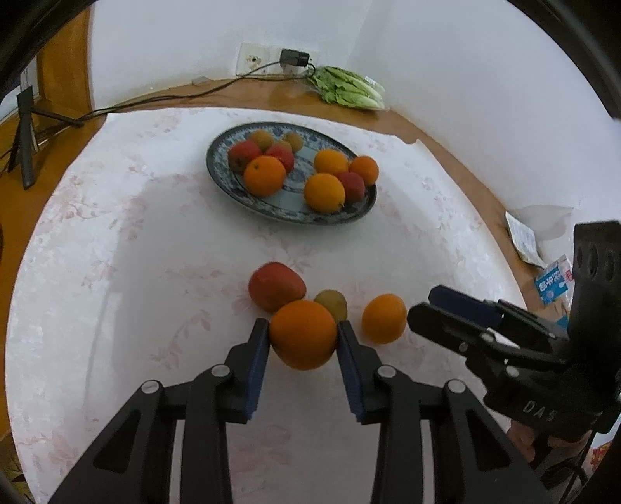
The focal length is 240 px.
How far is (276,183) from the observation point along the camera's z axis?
0.183 meters

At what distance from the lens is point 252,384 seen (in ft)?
0.250

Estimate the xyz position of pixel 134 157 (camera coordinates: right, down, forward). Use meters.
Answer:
(-0.180, -0.116, 0.193)

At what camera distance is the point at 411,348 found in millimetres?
166

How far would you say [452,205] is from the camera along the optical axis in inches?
12.15

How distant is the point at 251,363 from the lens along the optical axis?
0.083 m

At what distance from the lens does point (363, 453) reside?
11.4 centimetres

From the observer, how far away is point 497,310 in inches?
4.88

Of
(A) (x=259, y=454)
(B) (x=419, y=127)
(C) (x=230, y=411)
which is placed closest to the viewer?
(C) (x=230, y=411)

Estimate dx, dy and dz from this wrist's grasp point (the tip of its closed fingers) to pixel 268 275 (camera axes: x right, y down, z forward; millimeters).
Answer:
(-18, -28, 5)

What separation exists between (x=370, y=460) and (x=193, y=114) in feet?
1.408

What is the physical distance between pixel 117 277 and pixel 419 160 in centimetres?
46.1

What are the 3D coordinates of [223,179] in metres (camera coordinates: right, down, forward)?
(-0.067, -0.074, 0.190)

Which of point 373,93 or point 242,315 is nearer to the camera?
point 242,315

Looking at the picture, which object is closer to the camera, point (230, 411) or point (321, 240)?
point (230, 411)

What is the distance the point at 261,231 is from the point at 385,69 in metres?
0.736

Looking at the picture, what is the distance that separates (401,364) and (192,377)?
0.144 meters

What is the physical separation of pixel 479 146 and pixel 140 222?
0.768 meters

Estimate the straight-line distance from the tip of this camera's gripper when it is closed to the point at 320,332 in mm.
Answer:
28

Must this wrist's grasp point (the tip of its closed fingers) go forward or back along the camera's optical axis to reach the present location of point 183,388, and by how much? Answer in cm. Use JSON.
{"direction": "back", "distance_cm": 6.0}

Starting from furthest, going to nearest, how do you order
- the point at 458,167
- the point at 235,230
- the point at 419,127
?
the point at 419,127
the point at 458,167
the point at 235,230

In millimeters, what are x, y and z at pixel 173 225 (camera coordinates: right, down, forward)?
(-99, -31, 165)

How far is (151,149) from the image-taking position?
205 mm

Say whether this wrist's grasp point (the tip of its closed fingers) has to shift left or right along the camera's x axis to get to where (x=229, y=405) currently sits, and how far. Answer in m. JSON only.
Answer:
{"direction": "left", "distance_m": 0.023}

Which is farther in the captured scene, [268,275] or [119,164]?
[119,164]

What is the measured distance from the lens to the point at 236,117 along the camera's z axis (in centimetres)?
28.4
